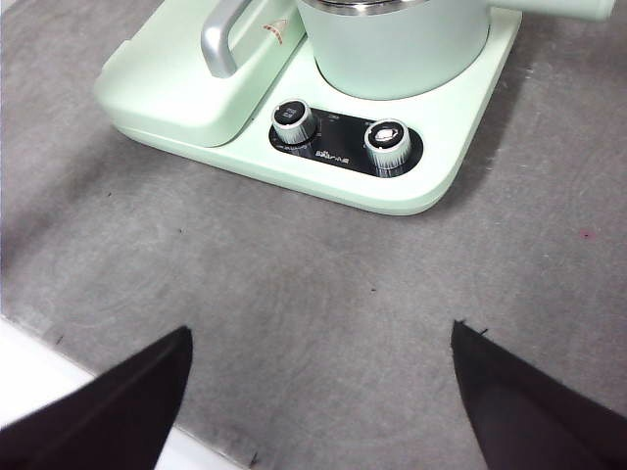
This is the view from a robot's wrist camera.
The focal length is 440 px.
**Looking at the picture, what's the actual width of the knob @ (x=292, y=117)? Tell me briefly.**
To grasp the knob @ (x=292, y=117), the gripper must open about 3.3 cm.

